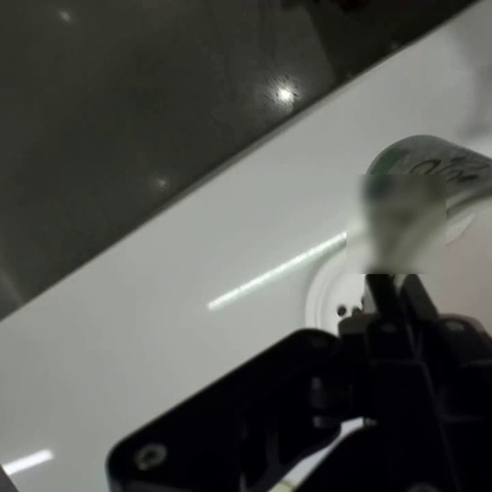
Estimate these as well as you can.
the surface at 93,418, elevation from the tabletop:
0.0 centimetres
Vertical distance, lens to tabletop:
35.0 centimetres
